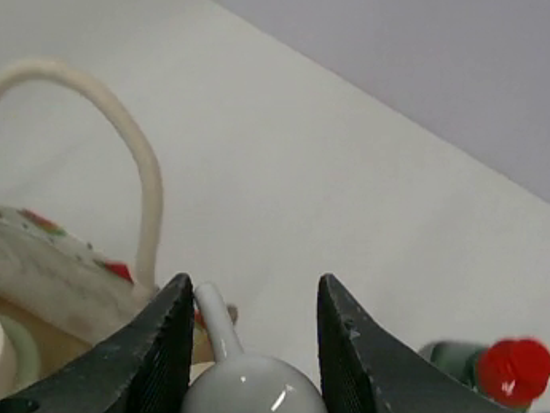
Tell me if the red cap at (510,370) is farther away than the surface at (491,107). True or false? False.
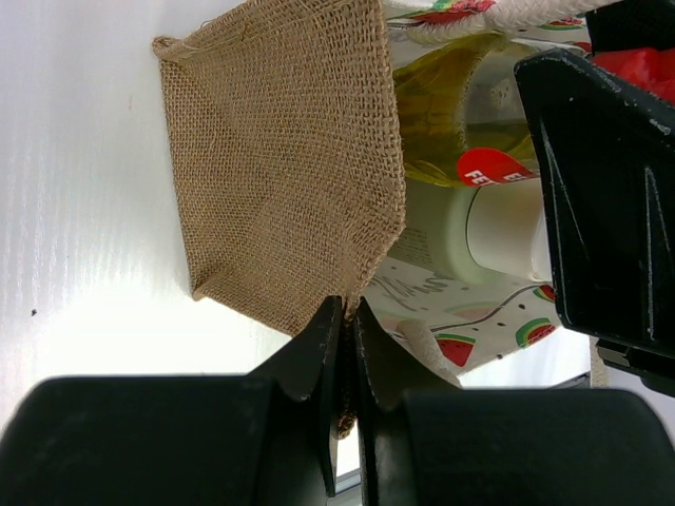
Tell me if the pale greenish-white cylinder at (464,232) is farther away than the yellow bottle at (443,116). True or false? True.
